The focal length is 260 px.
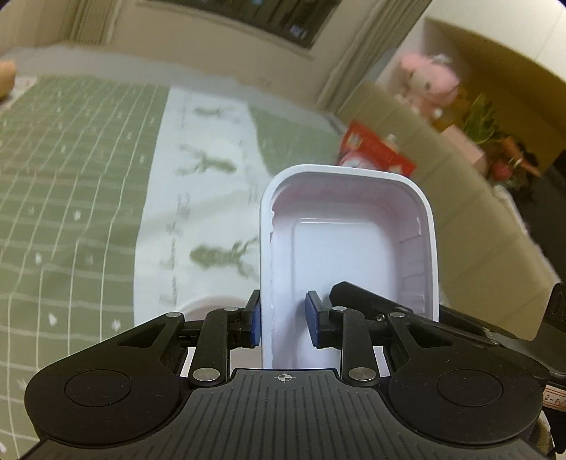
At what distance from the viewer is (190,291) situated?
1.252ft

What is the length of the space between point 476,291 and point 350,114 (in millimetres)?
1065

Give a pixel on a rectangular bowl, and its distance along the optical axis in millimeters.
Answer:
(340, 248), 182 millimeters

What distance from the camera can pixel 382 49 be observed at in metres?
1.578

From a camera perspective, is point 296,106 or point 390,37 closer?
point 296,106

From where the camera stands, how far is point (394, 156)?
0.602 meters

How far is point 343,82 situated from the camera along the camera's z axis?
5.948 feet

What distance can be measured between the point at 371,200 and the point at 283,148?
0.710m

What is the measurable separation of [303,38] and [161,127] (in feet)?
5.698

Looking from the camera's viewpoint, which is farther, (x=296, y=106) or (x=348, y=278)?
(x=296, y=106)

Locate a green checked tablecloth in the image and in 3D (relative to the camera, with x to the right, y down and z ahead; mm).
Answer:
[70, 184], at (-396, -95, 375)

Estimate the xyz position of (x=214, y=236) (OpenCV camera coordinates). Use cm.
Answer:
(-12.2, 0.4, 47.2)

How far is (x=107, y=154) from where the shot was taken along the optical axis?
1.540 feet

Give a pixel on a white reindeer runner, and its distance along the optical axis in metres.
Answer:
(209, 169), 0.591 metres

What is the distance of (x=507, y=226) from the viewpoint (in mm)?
555

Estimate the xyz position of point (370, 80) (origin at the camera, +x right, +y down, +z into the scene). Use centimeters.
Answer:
(50.2, -87.9, 126.6)

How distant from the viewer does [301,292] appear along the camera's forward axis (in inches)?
6.75

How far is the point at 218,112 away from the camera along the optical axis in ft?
2.629

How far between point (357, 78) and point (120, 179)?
1956 millimetres

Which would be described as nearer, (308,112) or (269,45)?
(308,112)
